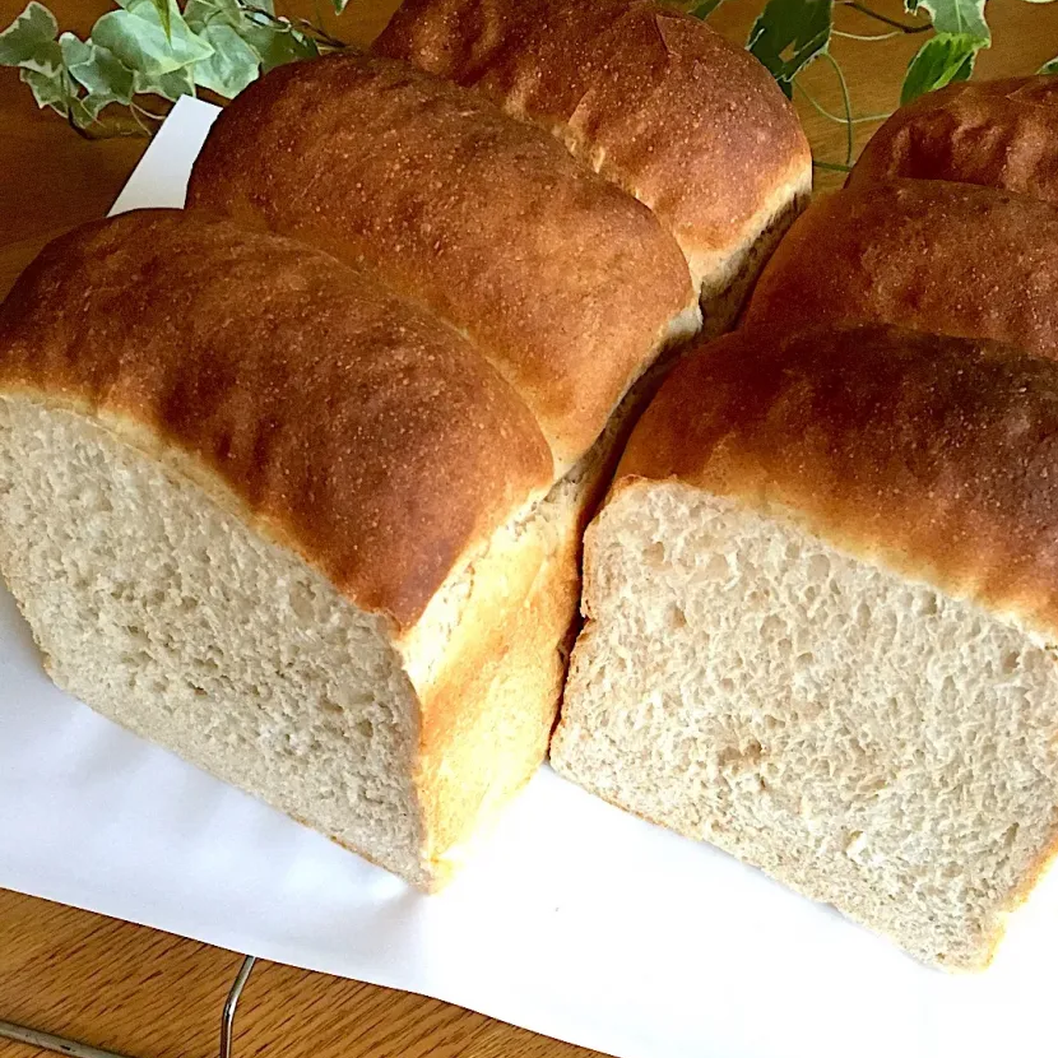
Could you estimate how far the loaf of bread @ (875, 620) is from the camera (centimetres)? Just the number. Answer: 53
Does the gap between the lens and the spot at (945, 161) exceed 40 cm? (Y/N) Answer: Y
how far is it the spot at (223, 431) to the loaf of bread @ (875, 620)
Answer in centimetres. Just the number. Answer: 15
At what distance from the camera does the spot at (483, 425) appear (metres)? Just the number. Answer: 0.53
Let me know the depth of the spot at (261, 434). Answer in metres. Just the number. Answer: 0.52
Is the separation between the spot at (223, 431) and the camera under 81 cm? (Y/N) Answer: Y
